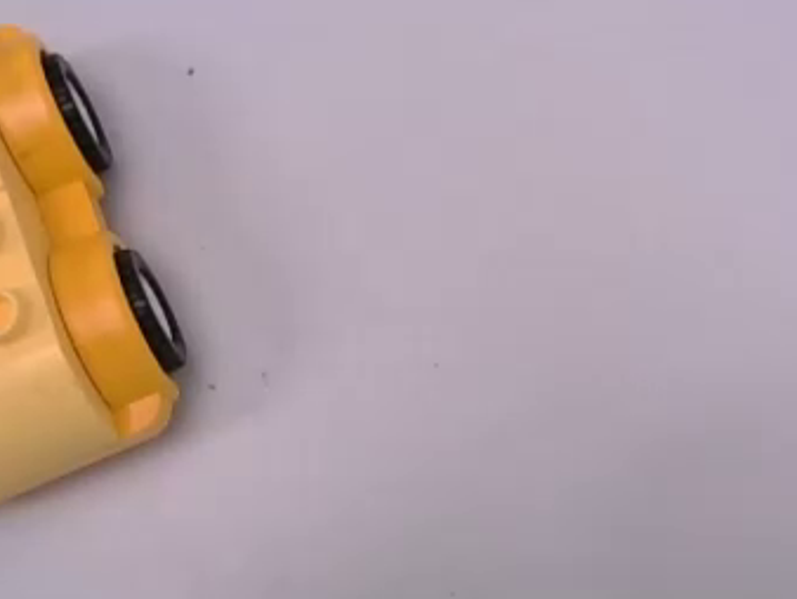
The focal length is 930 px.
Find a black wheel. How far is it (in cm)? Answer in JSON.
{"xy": [71, 97], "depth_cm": 18.7}
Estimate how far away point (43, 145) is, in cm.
17.9
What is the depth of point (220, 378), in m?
0.195
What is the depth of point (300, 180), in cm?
20.8
